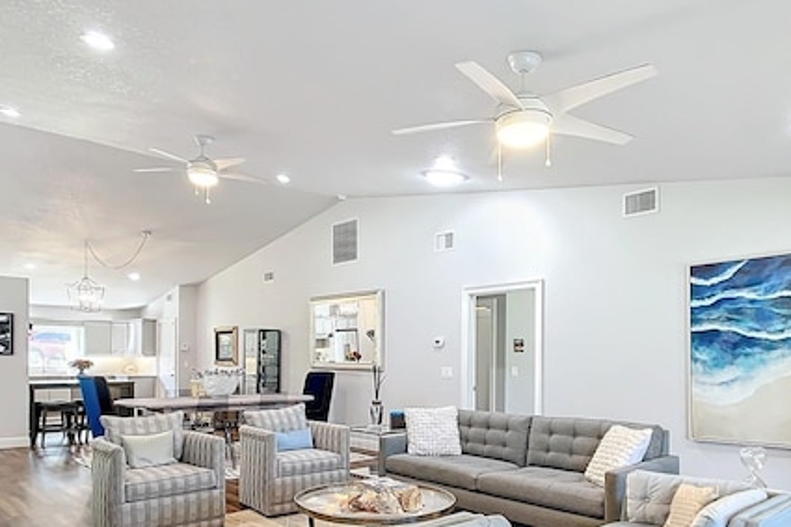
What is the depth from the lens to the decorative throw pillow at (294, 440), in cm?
544.1
